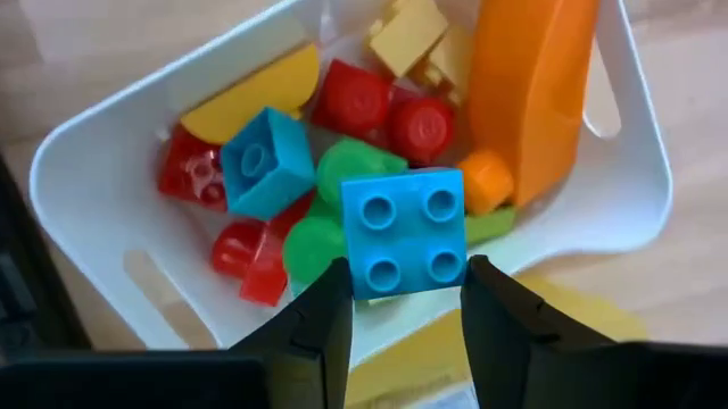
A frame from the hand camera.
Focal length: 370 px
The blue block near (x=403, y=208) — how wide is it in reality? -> 30 millimetres
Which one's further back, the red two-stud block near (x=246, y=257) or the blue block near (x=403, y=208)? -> The red two-stud block
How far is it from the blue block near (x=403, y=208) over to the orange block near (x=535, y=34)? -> 82 millimetres
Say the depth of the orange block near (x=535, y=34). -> 124 millimetres
